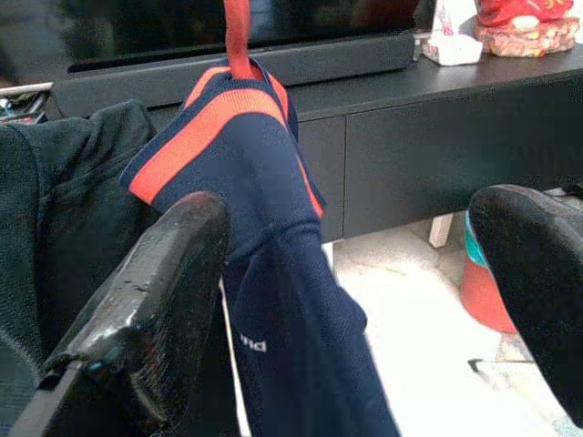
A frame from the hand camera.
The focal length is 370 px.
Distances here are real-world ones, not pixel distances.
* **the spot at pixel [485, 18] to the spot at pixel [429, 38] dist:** 15.1 centimetres
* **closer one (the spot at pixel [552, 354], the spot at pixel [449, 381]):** the spot at pixel [552, 354]
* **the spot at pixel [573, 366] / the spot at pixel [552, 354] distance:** 0.5 centimetres
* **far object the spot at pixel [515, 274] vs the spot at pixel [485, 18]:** the spot at pixel [485, 18]
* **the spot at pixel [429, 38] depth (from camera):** 88.1 centimetres
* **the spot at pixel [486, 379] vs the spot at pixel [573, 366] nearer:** the spot at pixel [573, 366]
